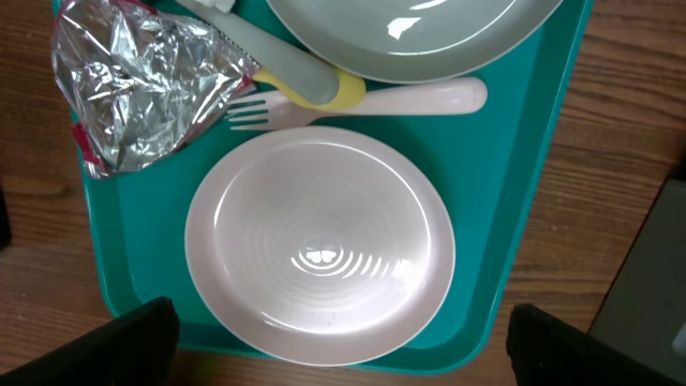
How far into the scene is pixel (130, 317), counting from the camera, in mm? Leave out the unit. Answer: 78
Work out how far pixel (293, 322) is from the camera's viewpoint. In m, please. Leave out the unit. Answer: 0.277
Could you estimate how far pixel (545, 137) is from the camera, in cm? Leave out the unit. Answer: 21.1
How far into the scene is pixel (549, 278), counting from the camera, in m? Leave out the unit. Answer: 0.264
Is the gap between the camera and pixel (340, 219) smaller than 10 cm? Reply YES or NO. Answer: NO
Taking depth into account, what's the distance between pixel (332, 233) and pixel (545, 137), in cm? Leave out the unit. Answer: 15.1
